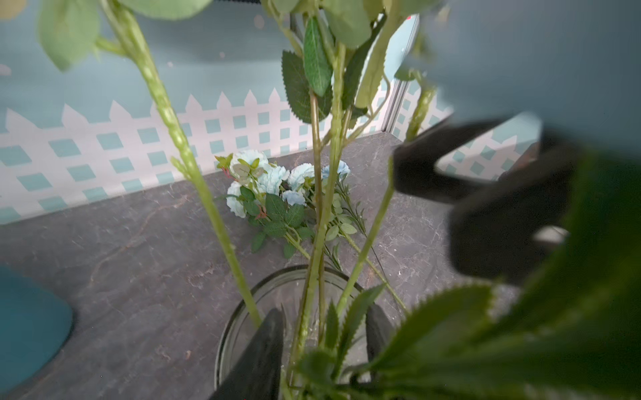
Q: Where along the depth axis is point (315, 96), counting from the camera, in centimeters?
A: 12.4 cm
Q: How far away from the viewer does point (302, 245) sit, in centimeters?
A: 42.5 cm
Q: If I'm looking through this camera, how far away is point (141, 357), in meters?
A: 0.276 m
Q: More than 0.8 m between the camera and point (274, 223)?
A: no
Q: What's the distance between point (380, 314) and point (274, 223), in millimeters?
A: 320 mm
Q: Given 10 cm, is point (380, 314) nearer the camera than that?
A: yes
